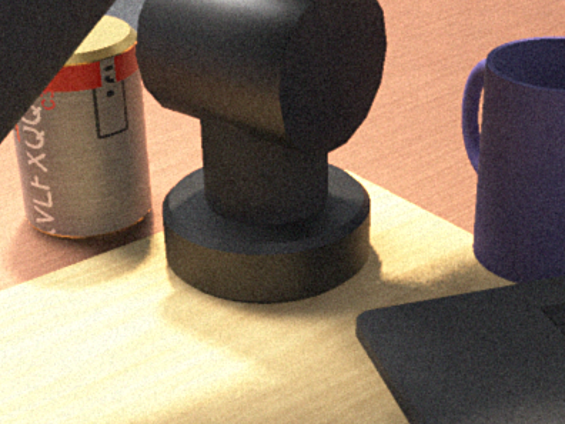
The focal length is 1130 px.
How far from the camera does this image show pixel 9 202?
26.76 inches

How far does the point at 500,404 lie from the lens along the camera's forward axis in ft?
1.571

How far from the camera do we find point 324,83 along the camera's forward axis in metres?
0.535

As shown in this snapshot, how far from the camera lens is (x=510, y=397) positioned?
483 millimetres

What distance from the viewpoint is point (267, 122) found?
52.5 cm

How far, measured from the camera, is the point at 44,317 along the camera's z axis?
566 millimetres

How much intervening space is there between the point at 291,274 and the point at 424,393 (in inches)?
4.16

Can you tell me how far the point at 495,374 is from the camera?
0.497m

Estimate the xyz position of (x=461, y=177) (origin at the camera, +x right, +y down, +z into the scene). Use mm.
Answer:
(109, -21, 696)

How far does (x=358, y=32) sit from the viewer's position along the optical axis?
0.545 m

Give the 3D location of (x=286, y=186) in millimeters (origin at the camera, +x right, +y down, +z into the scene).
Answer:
(2, -13, 566)

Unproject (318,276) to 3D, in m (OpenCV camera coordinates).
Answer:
(0.018, 0.032, 0.569)

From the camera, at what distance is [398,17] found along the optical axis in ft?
3.163
